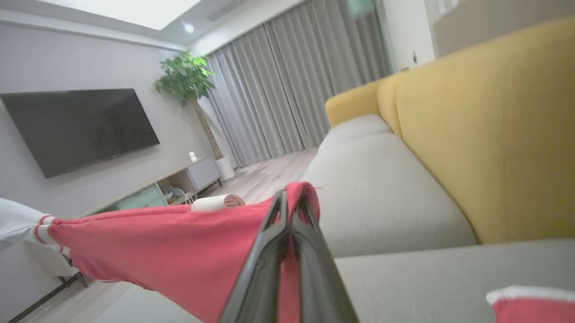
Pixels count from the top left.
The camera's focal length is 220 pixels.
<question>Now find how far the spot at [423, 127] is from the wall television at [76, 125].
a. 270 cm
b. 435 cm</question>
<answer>a</answer>
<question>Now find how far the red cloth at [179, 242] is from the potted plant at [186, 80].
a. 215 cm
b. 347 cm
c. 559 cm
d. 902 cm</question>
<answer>b</answer>
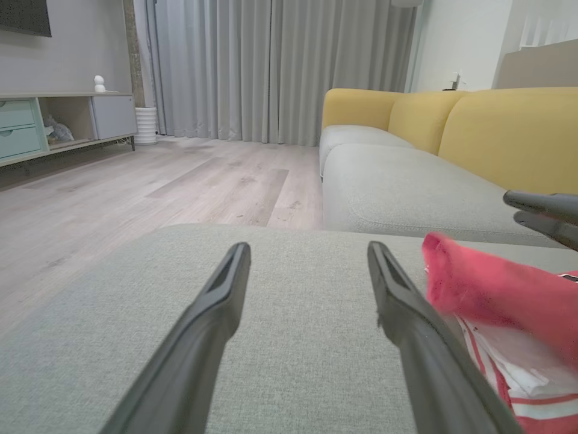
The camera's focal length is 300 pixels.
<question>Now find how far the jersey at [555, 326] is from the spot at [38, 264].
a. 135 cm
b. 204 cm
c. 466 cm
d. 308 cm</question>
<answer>a</answer>
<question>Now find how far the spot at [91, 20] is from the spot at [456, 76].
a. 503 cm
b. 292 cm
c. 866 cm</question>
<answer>b</answer>
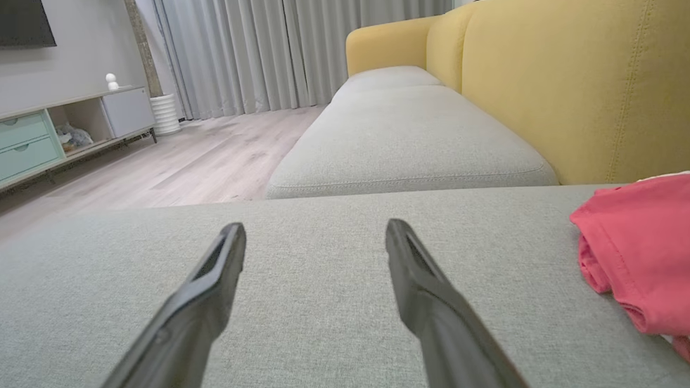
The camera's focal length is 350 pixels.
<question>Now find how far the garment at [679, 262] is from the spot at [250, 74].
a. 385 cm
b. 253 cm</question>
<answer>a</answer>
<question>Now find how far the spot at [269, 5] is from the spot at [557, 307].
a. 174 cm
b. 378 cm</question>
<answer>b</answer>
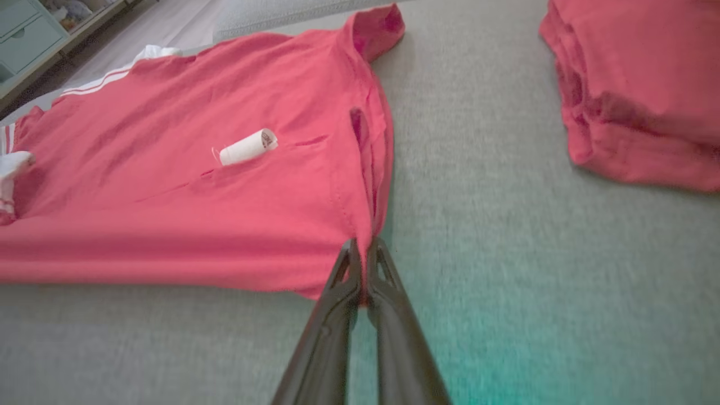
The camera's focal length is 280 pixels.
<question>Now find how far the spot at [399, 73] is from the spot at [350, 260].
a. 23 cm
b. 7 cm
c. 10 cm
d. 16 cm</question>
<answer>d</answer>
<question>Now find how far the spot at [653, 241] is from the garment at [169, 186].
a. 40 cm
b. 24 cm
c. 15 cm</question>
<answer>b</answer>
